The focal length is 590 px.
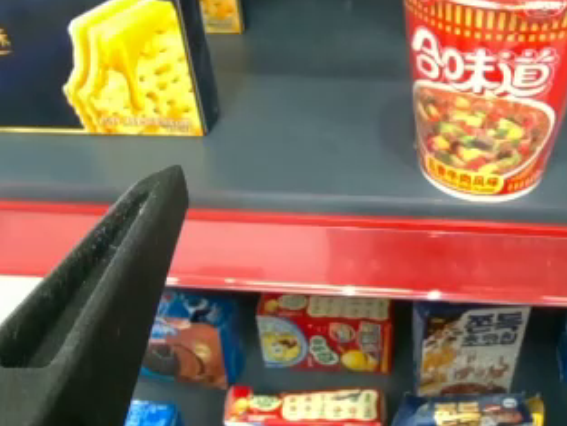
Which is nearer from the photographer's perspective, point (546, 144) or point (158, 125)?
point (546, 144)

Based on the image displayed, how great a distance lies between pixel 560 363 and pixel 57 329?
65.6 centimetres

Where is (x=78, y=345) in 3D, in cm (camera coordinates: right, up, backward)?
(-2.8, -1.8, -8.6)

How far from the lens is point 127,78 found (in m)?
0.323

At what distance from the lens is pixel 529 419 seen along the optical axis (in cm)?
44.2

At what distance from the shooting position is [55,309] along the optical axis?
93mm

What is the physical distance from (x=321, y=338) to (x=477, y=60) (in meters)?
0.454

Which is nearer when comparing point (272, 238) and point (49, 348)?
point (49, 348)

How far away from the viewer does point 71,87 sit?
0.333 metres

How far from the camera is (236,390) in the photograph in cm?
58.1

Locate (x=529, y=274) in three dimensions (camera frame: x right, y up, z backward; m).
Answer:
(0.121, -0.030, -0.276)

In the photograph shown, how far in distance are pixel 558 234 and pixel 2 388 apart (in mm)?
249

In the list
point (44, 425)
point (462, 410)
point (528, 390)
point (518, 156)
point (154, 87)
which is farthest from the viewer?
point (528, 390)

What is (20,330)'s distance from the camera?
88mm

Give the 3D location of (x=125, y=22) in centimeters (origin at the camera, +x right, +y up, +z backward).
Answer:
(-7.5, 9.3, -30.4)

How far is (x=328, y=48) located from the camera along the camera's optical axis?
0.414 meters

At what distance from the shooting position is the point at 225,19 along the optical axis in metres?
0.433

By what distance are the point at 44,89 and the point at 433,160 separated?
0.210m

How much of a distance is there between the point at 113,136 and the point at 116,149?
1.3 centimetres

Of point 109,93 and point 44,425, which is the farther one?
point 109,93

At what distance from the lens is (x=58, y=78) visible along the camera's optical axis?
0.331m

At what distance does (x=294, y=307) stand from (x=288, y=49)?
11.76 inches

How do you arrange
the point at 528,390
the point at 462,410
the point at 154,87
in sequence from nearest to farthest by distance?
1. the point at 154,87
2. the point at 462,410
3. the point at 528,390
